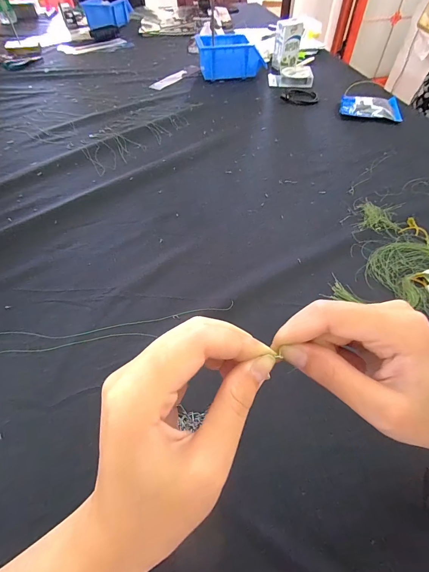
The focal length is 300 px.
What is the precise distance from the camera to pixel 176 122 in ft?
2.23

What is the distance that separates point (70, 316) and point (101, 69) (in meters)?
0.91

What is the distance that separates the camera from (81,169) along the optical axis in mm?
565

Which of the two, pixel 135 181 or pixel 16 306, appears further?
pixel 135 181

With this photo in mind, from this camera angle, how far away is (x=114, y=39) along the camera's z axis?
1.05m

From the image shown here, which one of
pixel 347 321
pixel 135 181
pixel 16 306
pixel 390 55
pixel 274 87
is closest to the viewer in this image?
pixel 347 321

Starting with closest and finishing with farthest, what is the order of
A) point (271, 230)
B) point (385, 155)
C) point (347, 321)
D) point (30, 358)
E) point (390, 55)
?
1. point (347, 321)
2. point (30, 358)
3. point (271, 230)
4. point (385, 155)
5. point (390, 55)

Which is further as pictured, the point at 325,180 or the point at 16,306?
the point at 325,180

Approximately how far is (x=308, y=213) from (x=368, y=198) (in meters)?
0.11

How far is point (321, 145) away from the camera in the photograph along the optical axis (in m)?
0.62

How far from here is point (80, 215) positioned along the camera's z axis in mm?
485

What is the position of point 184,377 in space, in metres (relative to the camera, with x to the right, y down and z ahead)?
(-0.013, 0.038, 0.125)

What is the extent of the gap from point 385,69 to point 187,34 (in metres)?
1.78

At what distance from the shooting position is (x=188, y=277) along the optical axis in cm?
41.1

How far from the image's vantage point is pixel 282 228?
1.513 feet

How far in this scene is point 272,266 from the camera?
418mm

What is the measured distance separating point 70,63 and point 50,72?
0.09m

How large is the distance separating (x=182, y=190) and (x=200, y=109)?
1.093ft

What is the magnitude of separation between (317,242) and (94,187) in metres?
0.39

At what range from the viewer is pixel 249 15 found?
1.21 m

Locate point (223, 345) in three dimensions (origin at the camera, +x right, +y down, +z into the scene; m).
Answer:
(0.004, 0.026, 0.133)

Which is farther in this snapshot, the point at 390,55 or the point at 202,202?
the point at 390,55

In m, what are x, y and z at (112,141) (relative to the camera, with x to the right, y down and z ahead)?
(-0.210, -0.298, 0.617)
